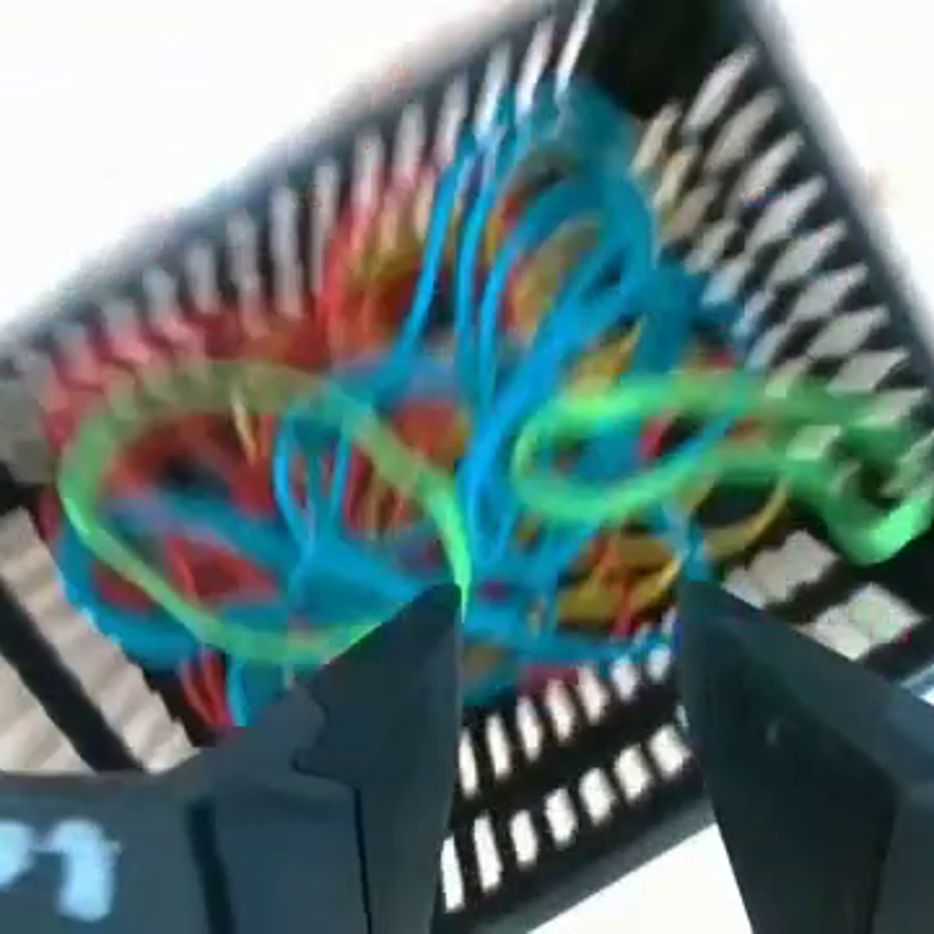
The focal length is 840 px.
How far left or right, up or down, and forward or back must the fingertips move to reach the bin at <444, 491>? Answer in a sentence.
That's 20 mm to the left, 3 mm up and 39 mm forward.

